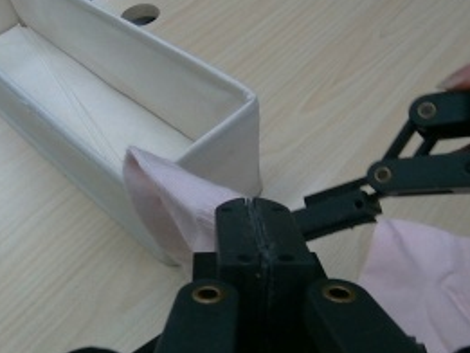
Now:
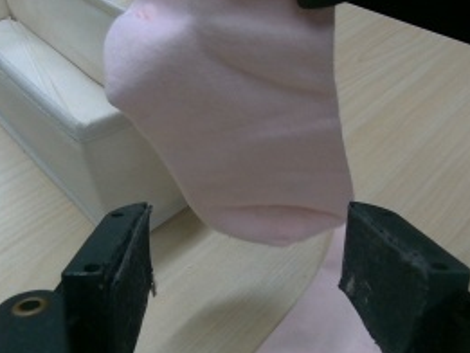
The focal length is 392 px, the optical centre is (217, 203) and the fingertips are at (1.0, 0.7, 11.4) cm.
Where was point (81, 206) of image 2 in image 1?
[129, 229]
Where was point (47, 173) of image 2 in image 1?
[92, 199]
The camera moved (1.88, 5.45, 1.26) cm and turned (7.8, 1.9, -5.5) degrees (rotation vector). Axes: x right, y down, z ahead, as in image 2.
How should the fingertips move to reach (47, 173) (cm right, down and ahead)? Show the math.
Match in image 1: (92, 199)
Lens distortion: small
With the camera's turn undone = (92, 199) rotated by (-7.8, -1.9, 5.5) degrees = (75, 240)
Disparity in y = 240 - 173 = 67 px
Pixels from centre = 240 - 203 = 37 px
Depth = (focal length · move down - pixels from centre · move ahead) / disparity = (392 · 5.45 - 37 · 1.26) / 67 = (2136.4 - 46.62) / 67 = 2089.78 / 67 = 31.2 cm
Right of the camera = (x - centre x) · depth / focal length = (47 - 217) · 31.2 / 392 = -13.5 cm
Down from the camera = (y - centre y) · depth / focal length = (173 - 203) · 31.2 / 392 = -2.4 cm
Offset = (right, down, depth) - fingertips = (-13.5, -2.4, 31.2) - (1.0, 0.7, 11.4) = (-14.5, -3.1, 19.8) cm
Between the fingers? no
